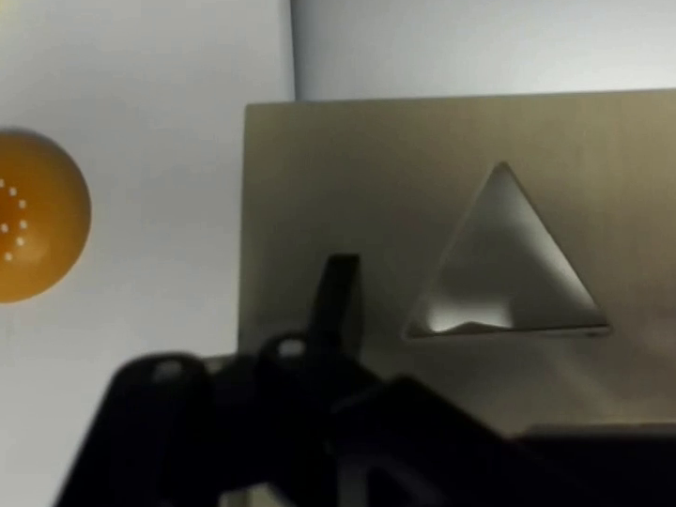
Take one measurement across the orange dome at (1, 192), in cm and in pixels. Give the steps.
Actual span ≈ 6.8 cm
Opposite edges: (1, 131), (1, 301)
Apparent span = 301 − 131 = 170 px
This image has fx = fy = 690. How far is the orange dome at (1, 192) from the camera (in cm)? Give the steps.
Depth = focal length × actual span / apparent span = 690 × 6.8 / 170 = 27.6 cm
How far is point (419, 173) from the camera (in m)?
0.165
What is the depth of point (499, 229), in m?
0.163
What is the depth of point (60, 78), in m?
0.287
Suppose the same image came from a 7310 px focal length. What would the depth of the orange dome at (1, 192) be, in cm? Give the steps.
Depth = focal length × actual span / apparent span = 7310 × 6.8 / 170 = 292.4 cm
